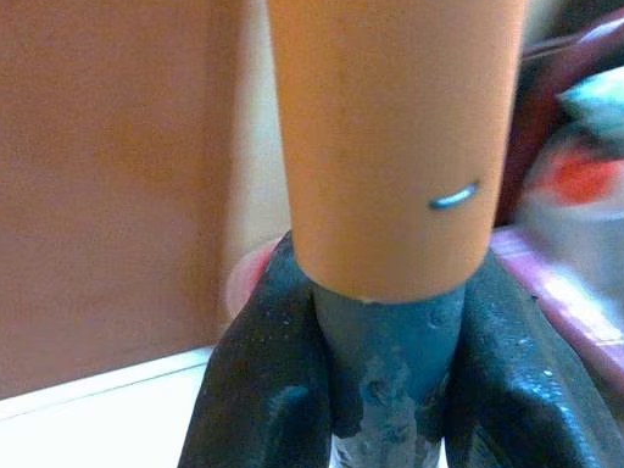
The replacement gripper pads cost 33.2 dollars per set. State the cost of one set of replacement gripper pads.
33.2 dollars
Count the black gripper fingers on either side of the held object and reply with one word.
Two
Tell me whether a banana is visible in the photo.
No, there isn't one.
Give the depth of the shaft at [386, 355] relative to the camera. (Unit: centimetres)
6.3
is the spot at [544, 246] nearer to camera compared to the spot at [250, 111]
No
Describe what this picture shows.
A close-up of a dark gripper around an object with an orange cylindrical upper part and a grey lower part, with a brown surface on the left and blurry colourful items on the right.
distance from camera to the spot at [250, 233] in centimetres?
85.4
